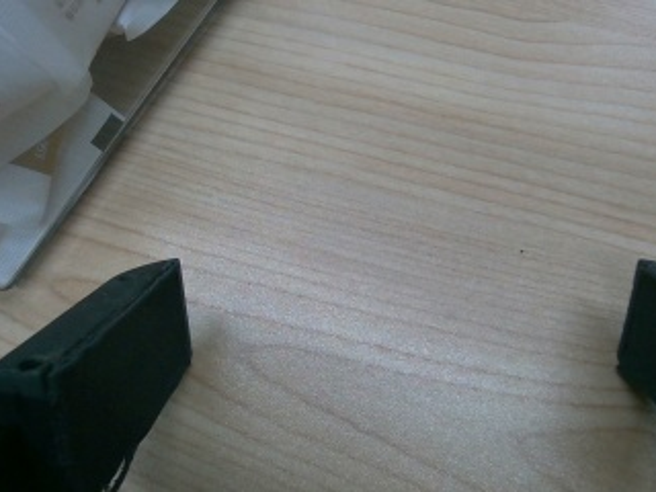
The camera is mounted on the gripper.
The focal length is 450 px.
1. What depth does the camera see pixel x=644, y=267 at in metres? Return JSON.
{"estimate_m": 0.07}
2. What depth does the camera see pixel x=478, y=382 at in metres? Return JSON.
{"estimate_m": 0.09}
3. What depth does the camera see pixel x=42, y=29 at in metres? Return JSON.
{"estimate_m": 0.10}
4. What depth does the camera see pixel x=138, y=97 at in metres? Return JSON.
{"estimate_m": 0.13}
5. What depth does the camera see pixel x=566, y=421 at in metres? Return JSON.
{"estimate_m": 0.08}
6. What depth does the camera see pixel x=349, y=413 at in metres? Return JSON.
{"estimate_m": 0.09}
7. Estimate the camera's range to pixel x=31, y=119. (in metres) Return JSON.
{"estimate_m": 0.10}
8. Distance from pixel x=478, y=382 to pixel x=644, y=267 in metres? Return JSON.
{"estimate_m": 0.04}
